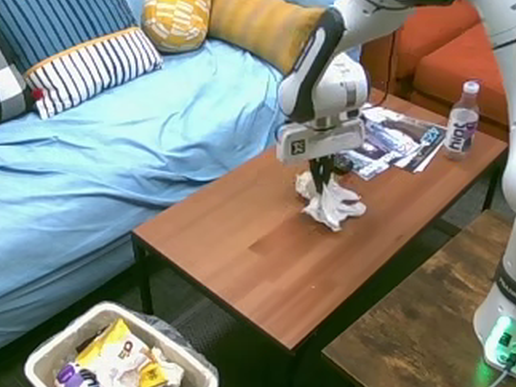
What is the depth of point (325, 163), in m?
1.375
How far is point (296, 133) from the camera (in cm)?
130.9
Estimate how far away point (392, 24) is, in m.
1.019
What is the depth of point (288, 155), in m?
1.322
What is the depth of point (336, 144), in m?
1.358
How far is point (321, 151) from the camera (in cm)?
135.0
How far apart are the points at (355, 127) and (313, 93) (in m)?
0.258
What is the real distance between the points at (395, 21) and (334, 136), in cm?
38.4
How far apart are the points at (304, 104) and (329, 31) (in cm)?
15.5
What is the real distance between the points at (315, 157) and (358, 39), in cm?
37.1
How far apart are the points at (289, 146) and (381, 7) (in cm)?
40.7
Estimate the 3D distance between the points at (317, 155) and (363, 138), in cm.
11.3
